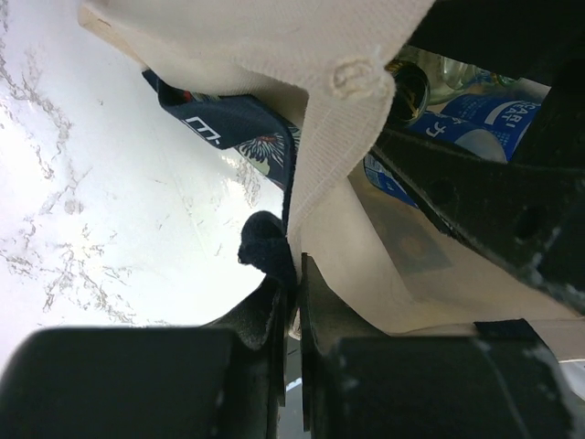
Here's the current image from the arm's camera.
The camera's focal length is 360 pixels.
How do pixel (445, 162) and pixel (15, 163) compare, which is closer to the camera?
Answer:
pixel (445, 162)
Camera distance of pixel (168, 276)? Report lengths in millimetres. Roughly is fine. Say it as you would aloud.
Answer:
three hundred thirty-nine millimetres
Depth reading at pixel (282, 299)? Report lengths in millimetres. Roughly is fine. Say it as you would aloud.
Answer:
one hundred millimetres
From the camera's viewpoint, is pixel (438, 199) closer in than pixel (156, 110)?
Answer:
yes
